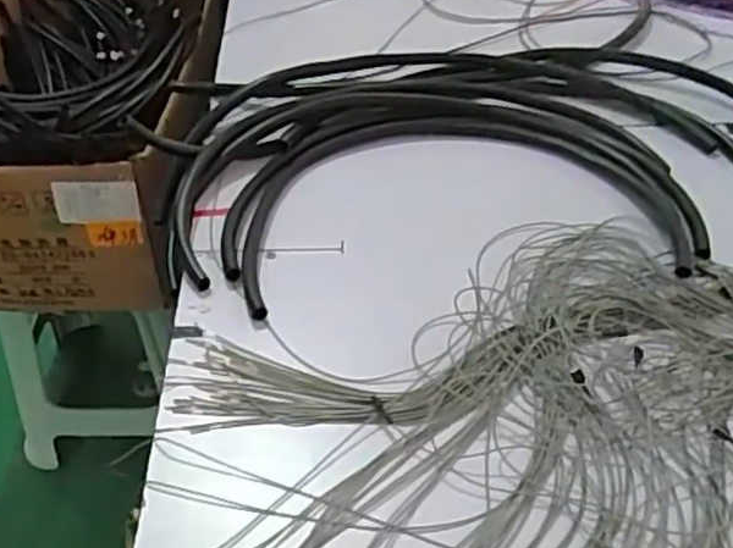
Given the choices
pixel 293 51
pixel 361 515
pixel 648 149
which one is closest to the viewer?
pixel 361 515

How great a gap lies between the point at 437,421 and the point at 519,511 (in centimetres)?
8.7

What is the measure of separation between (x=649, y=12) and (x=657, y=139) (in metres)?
0.254

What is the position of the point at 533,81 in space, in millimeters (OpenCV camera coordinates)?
(179, -207, 877)

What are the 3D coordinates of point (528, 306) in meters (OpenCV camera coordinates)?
(0.129, 0.027, 0.640)

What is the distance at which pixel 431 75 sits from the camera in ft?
2.863

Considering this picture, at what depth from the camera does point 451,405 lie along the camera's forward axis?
1.909ft

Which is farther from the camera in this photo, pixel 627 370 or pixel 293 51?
pixel 293 51

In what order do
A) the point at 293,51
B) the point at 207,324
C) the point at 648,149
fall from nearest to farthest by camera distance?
the point at 207,324, the point at 648,149, the point at 293,51

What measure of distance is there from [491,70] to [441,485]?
1.679ft

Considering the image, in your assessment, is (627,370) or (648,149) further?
(648,149)

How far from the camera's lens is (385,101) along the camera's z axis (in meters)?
0.842

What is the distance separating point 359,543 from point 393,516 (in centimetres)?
2.9

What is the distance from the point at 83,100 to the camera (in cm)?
106.2

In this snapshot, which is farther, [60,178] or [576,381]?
[60,178]

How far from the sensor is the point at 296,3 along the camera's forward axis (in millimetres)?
1059

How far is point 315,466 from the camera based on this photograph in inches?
21.68

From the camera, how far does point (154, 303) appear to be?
3.514ft

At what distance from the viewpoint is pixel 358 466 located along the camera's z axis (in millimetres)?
552

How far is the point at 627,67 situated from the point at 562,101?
98 millimetres

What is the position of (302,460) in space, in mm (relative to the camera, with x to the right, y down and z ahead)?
(-45, 131, 555)

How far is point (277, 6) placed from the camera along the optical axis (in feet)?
3.470

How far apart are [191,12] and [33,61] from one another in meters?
0.319
